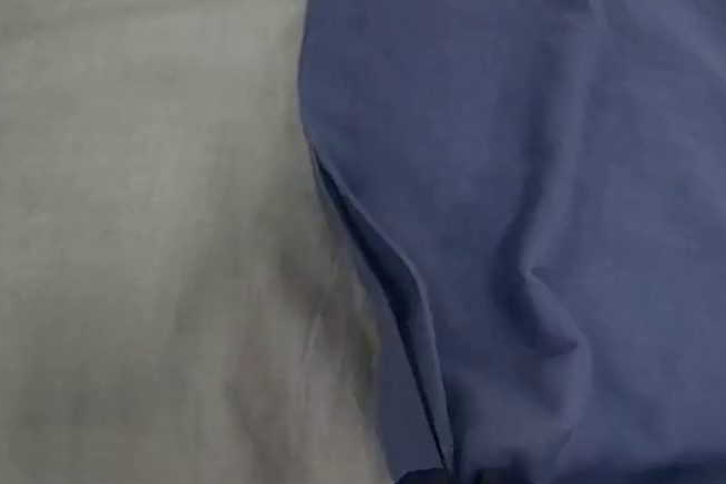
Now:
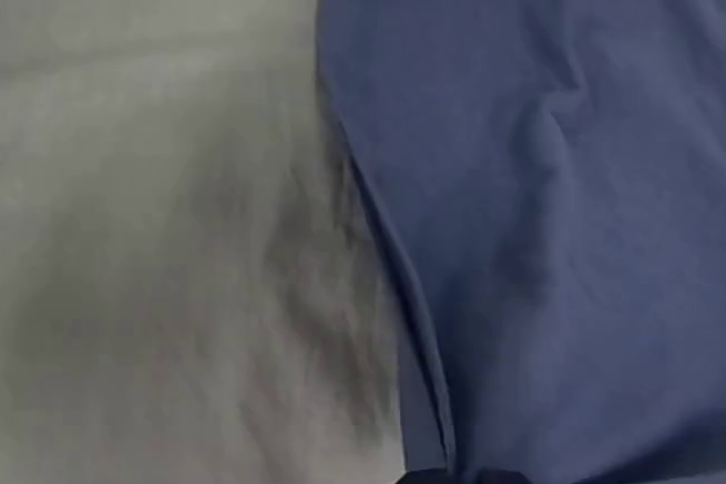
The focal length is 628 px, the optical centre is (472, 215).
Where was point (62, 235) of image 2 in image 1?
[32, 204]
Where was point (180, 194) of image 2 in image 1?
[162, 156]
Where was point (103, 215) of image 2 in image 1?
[77, 181]
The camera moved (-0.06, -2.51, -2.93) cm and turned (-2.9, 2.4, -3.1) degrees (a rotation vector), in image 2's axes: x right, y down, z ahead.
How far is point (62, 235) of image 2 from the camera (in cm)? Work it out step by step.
Match in image 1: (32, 204)
Lens distortion: too large to triangulate
Estimated depth ≈ 18.2 cm
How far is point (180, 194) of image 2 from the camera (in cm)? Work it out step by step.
Match in image 1: (162, 156)
Lens distortion: too large to triangulate
Estimated depth ≈ 20.2 cm
